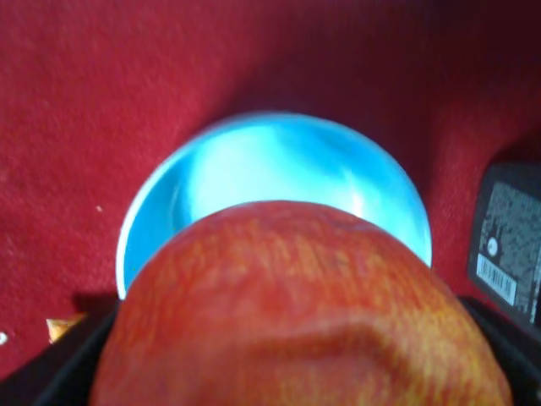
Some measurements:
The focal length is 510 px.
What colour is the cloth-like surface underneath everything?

Dark red.

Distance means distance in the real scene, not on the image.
How far off is the spot at <367, 127> from the spot at <239, 27>?

70mm.

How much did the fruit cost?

Can't tell from the photo.

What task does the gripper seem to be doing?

Moving a fruit to or from a bowl.

Tell me how far it is between the spot at <137, 139> and the bowl at <270, 165>.

58mm.

What's the camera depth reading for the bowl at <270, 165>?

220mm.

